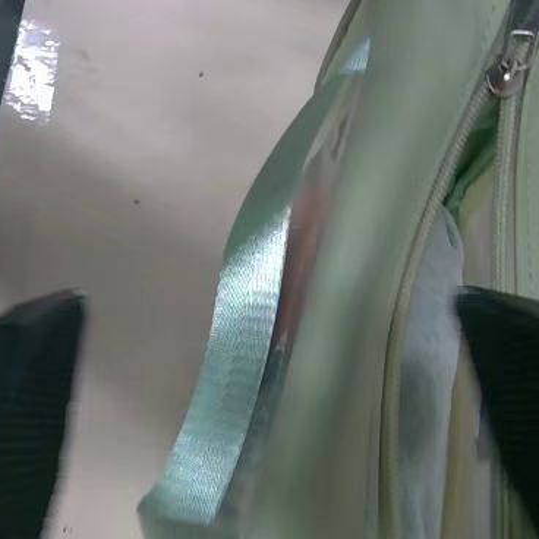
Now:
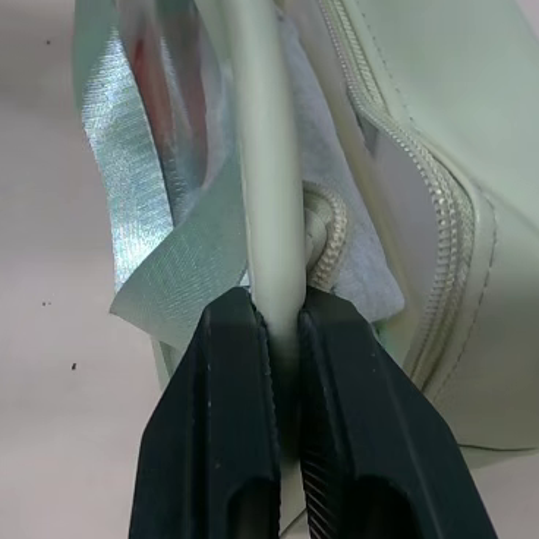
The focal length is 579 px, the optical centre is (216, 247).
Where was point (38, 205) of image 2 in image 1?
[93, 392]
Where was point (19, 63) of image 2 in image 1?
[109, 207]
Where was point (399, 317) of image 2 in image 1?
out of view
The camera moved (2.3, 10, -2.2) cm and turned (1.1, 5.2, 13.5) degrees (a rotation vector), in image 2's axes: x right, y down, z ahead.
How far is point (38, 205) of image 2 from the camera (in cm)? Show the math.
Match in image 1: (93, 392)
Lens distortion: small
Corrected for the turn = (93, 392) rotated by (-1.1, -5.2, -13.5) degrees = (77, 439)
Disparity in y = 439 - 205 = 234 px
Pixels from centre = 439 - 247 = 192 px
Depth = (focal length * move down - pixels from centre * move ahead) / disparity = (579 * 10 - 192 * (-2.2)) / 234 = (5790 - (-422.4)) / 234 = 6212.4 / 234 = 26.5 cm
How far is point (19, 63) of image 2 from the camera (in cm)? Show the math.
Match in image 1: (109, 207)
Lens distortion: small
Corrected for the turn = (109, 207) rotated by (-1.1, -5.2, -13.5) degrees = (49, 250)
Disparity in y = 250 - 63 = 187 px
Pixels from centre = 250 - 247 = 3 px
Depth = (focal length * move down - pixels from centre * move ahead) / disparity = (579 * 10 - 3 * (-2.2)) / 187 = (5790 - (-6.6)) / 187 = 5796.6 / 187 = 31.0 cm
